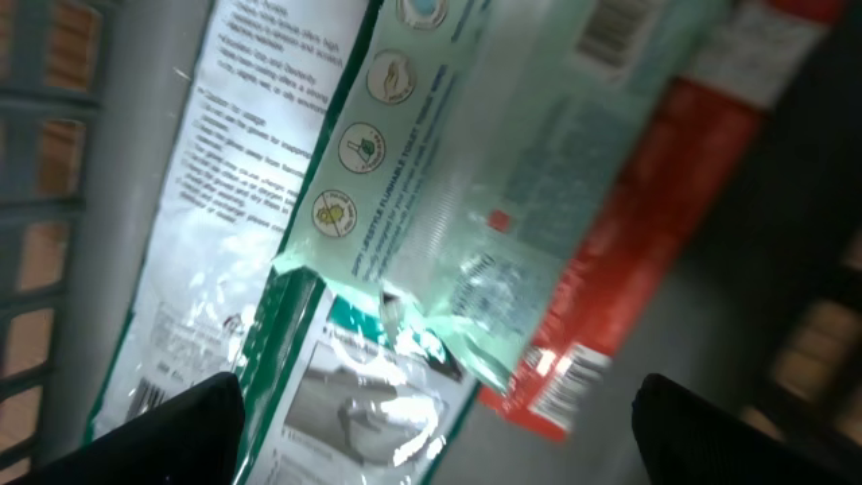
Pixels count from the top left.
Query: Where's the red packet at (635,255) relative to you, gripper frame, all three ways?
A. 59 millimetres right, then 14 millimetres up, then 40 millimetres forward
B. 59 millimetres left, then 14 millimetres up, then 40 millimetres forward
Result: A
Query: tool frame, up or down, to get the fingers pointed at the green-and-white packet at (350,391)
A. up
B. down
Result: B
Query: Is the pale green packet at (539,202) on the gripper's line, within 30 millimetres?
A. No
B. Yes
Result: A
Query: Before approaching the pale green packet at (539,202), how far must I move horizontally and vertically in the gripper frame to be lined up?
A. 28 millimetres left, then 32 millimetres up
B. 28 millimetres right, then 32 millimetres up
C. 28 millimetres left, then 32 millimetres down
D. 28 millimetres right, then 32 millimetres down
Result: B
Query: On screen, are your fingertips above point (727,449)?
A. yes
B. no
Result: A
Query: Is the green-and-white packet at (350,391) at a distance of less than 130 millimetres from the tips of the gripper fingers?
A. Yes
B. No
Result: A
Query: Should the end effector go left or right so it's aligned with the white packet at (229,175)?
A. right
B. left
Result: B
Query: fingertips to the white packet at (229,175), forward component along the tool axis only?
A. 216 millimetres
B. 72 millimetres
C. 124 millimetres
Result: B
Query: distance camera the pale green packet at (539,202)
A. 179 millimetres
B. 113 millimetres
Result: B
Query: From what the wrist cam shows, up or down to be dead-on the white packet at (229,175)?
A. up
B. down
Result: A
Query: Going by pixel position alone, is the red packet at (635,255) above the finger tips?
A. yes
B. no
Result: A
